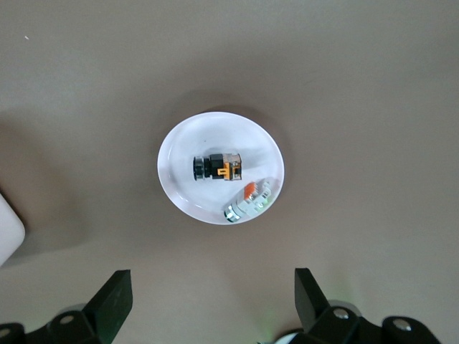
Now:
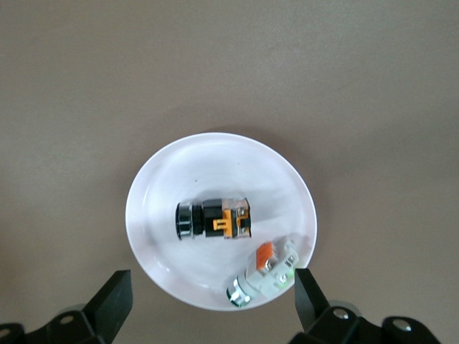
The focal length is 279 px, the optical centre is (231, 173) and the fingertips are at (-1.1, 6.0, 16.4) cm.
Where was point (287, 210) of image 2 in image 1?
[266, 162]
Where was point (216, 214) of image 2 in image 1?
[219, 165]
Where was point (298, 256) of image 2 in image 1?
[271, 191]
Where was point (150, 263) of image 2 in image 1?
[173, 194]
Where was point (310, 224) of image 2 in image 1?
[279, 172]
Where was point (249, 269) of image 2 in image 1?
[239, 199]
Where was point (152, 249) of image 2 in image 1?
[174, 185]
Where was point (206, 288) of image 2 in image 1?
[210, 210]
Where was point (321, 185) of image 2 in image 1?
[288, 146]
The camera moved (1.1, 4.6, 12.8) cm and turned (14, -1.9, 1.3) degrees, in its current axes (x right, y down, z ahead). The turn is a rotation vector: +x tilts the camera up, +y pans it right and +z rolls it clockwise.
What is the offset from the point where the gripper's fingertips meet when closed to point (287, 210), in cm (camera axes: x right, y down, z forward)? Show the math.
Match in image 1: (266, 162)
Lens distortion: small
Without the rotation = (266, 162) rotated by (-14, 1.9, -1.3) degrees = (277, 230)
Shift in y = 230 − 210 = 20 px
Pixels from centre = 230 − 173 = 57 px
Depth = (focal length × move down − pixels from centre × move ahead) ÷ shift = (279 × 4.6 − 57 × 12.8) ÷ 20 = (1283.4 − 729.6) ÷ 20 = 553.8 ÷ 20 = 27.7 cm
Right of the camera = (x − centre x) × depth ÷ focal length = (287 − 231) × 27.7 ÷ 279 = 5.6 cm
Down from the camera = (y − centre y) × depth ÷ focal length = (210 − 173) × 27.7 ÷ 279 = 3.7 cm
Offset = (right, down, depth) − fingertips = (5.6, 3.7, 27.7) − (-1.1, 6.0, 16.4) = (6.7, -2.3, 11.3) cm
Would closing now pinch that exact spot? no
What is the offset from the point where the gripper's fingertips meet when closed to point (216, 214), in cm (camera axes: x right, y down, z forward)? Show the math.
Match in image 1: (219, 165)
Lens distortion: small
Without the rotation = (219, 165) rotated by (-14, 1.9, -1.3) degrees = (229, 234)
Shift in y = 234 − 214 = 20 px
Pixels from centre = 234 − 173 = 61 px
Depth = (focal length × move down − pixels from centre × move ahead) ÷ shift = (279 × 4.6 − 61 × 12.8) ÷ 20 = (1283.4 − 780.8) ÷ 20 = 502.6 ÷ 20 = 25.1 cm
Right of the camera = (x − centre x) × depth ÷ focal length = (216 − 231) × 25.1 ÷ 279 = -1.3 cm
Down from the camera = (y − centre y) × depth ÷ focal length = (214 − 173) × 25.1 ÷ 279 = 3.7 cm
Offset = (right, down, depth) − fingertips = (-1.3, 3.7, 25.1) − (-1.1, 6.0, 16.4) = (-0.2, -2.3, 8.7) cm
Would closing now pinch that exact spot? no
